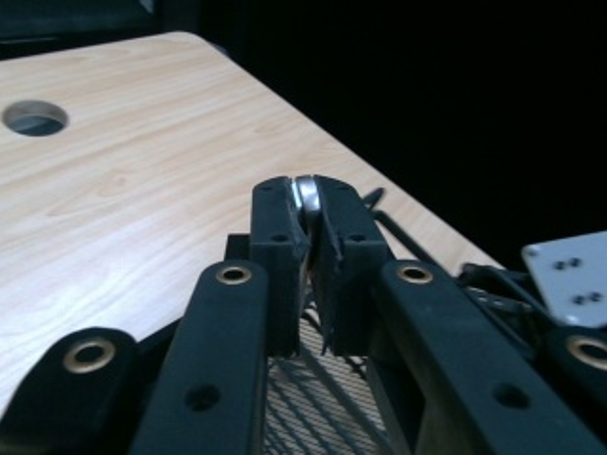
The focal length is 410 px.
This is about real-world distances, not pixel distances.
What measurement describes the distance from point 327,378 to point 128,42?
41.8 cm

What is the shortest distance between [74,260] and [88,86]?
205 millimetres

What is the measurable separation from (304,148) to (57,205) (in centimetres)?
24.3

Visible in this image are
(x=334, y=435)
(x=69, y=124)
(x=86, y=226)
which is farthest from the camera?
(x=69, y=124)

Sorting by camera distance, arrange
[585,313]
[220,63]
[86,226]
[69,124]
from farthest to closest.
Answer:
[220,63], [69,124], [86,226], [585,313]

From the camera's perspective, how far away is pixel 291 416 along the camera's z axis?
0.245 meters

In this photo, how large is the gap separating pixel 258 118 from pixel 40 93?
0.685ft

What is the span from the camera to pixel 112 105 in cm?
37.3

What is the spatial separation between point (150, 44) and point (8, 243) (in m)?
0.311

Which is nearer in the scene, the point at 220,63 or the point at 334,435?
the point at 334,435

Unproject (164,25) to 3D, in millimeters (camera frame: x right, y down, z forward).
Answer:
(-362, -525, 1036)

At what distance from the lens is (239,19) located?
1308 millimetres

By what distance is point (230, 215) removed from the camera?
1.103ft

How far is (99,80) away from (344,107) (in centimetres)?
83.5

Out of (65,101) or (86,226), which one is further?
(65,101)

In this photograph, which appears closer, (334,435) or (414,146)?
(334,435)

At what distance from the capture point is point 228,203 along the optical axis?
34.4 cm

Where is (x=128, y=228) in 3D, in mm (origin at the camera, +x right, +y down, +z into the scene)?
(-128, 1, 291)

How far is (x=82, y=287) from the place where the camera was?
0.823 feet

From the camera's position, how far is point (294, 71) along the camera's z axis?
1221 millimetres

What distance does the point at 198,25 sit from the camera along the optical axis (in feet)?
4.479

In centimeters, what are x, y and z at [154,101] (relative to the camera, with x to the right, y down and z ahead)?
(-14.9, -12.6, 39.9)

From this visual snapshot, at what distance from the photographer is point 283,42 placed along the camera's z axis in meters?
1.214
